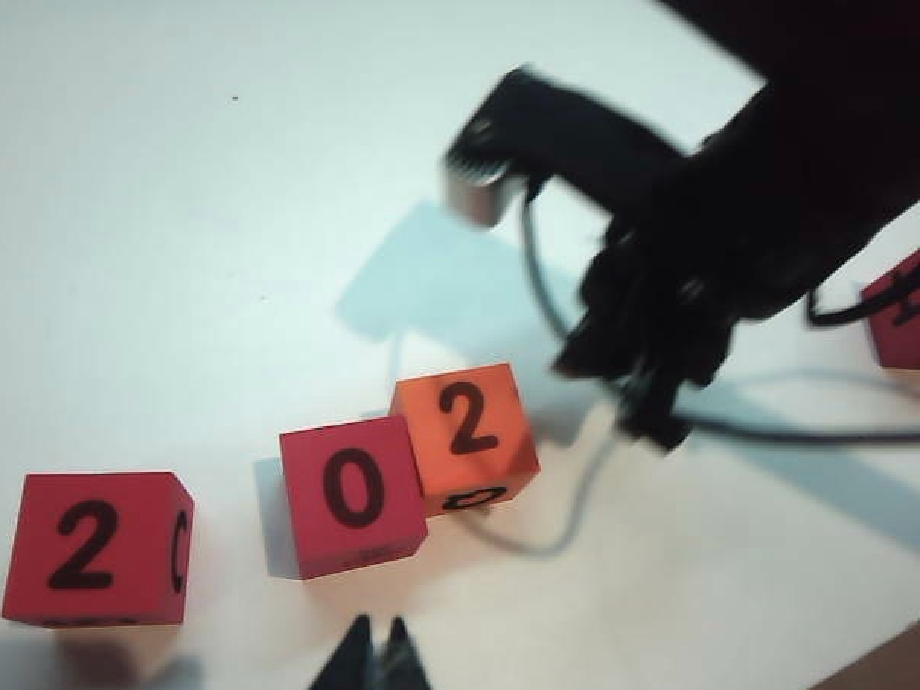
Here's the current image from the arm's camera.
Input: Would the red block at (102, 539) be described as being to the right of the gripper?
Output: No
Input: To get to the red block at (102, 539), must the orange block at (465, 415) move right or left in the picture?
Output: left
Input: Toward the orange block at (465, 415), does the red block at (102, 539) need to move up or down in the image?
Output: up
